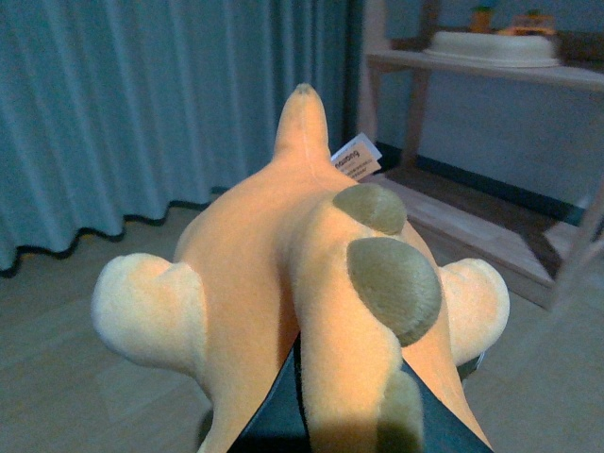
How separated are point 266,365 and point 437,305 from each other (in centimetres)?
6.6

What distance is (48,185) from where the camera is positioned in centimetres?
99.2

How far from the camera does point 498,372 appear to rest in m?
0.74

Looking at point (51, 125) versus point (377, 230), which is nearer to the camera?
point (377, 230)

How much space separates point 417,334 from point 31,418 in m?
0.83

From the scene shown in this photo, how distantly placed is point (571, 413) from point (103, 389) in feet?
2.82

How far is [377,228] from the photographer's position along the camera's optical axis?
86 mm

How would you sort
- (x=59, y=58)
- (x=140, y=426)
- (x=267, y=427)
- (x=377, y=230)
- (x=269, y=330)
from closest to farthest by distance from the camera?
(x=267, y=427)
(x=377, y=230)
(x=269, y=330)
(x=140, y=426)
(x=59, y=58)

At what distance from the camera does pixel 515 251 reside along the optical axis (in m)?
0.99

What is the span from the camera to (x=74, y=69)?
2.904ft

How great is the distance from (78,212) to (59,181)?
11.6 centimetres

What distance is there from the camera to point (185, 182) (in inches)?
47.90

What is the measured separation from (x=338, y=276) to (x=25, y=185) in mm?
1143

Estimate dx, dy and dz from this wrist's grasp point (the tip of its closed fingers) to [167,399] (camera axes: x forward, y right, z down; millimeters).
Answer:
(580, -254, 288)

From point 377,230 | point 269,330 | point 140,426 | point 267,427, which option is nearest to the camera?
point 267,427

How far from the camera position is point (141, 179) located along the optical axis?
3.672 ft

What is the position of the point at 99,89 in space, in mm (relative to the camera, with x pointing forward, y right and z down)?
(981, -535, -372)

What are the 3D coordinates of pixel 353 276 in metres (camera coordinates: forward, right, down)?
(0.074, 0.010, 0.009)

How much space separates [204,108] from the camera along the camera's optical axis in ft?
3.74

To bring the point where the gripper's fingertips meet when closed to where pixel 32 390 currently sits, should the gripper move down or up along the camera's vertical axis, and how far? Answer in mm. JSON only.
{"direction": "down", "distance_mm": 280}

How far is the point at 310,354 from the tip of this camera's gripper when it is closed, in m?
0.03

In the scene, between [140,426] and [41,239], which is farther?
[41,239]

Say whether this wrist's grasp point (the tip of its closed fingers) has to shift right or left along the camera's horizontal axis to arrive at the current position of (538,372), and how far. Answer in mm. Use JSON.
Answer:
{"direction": "right", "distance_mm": 460}

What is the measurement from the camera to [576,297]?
872 millimetres

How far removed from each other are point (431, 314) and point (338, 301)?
0.057 ft

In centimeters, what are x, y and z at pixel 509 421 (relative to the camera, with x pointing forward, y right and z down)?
(65.5, 36.4, 33.7)

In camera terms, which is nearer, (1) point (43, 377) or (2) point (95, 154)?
(1) point (43, 377)
